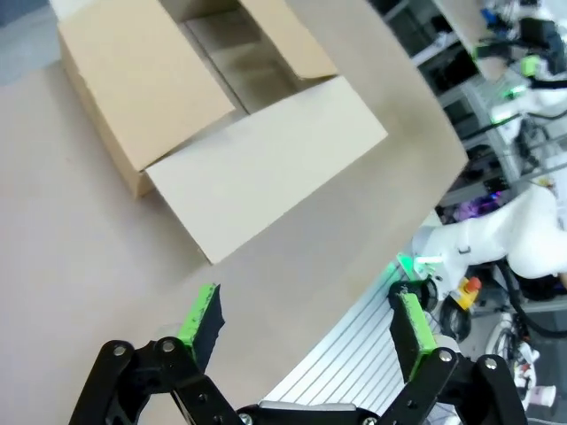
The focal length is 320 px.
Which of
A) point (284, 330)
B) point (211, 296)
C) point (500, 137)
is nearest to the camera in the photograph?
point (211, 296)

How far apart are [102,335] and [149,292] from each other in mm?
85

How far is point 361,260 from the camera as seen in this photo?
1.791ft

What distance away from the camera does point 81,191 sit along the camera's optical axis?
14.71 inches

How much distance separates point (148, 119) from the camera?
0.900 ft

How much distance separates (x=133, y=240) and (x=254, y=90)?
29.4 cm

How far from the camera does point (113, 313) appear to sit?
13.95 inches

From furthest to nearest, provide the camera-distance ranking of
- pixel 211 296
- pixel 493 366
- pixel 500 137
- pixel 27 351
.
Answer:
pixel 500 137
pixel 27 351
pixel 211 296
pixel 493 366

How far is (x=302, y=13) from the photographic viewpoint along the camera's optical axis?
2.115 ft

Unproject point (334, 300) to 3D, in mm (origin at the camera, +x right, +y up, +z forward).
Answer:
(72, -115, 504)

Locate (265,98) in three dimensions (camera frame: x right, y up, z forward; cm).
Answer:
(-4.0, 21.0, 48.5)

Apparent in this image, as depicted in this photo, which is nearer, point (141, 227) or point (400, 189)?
point (141, 227)

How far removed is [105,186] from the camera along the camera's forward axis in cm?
39.1

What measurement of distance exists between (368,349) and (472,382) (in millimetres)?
633

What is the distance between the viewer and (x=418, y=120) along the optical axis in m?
0.761

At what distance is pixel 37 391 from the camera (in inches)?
10.72

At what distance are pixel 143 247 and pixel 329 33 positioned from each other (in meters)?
0.637

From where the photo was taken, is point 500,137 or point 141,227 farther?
point 500,137

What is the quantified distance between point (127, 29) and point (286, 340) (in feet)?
1.498

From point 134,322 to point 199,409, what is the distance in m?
0.350

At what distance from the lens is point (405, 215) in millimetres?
621

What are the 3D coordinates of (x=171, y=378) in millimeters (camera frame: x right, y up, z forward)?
(-34, -43, 81)

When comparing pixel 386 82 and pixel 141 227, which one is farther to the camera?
pixel 386 82
